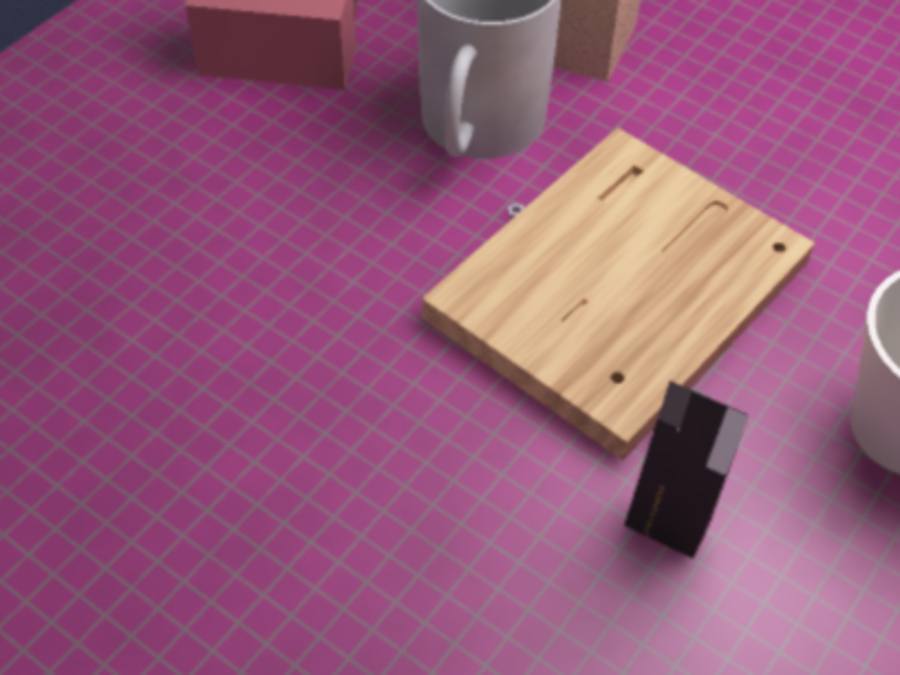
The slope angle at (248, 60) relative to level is 90 degrees.
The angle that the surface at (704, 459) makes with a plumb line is 11 degrees.
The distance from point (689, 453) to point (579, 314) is 14.2 cm.
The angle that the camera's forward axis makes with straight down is 37 degrees.
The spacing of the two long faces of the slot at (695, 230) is 1.2 cm.
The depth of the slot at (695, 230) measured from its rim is 0.4 cm.
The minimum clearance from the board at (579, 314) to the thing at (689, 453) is 2.2 cm.
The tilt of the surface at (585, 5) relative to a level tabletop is 90 degrees.
